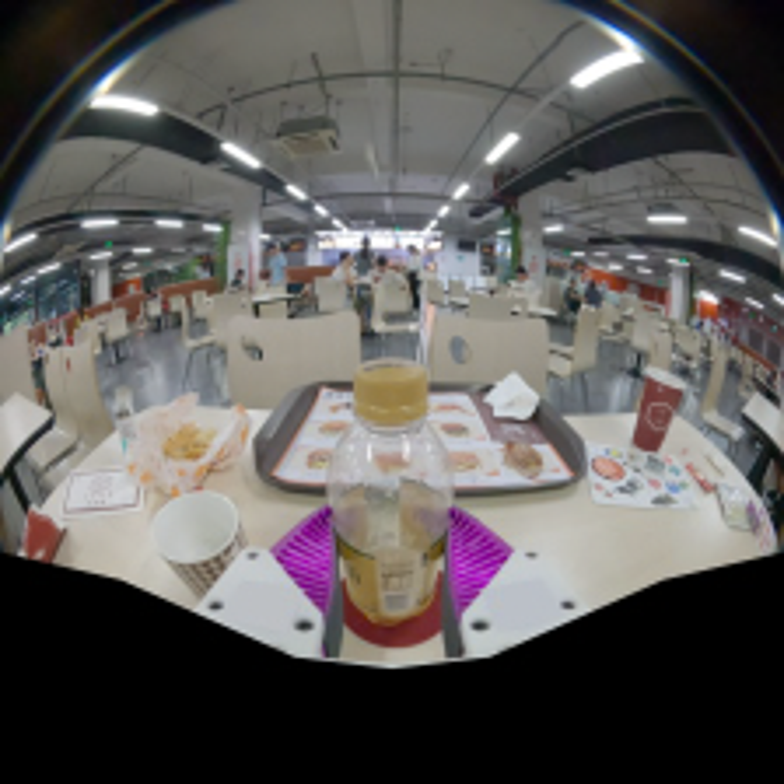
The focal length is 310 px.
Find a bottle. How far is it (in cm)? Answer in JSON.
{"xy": [390, 477], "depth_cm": 9.9}
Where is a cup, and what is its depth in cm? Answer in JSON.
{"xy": [197, 533], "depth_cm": 18.1}
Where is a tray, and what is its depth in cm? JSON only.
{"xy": [281, 428], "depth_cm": 39.0}
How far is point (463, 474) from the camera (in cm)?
33.4
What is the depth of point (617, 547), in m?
0.208
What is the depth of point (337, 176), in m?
5.210
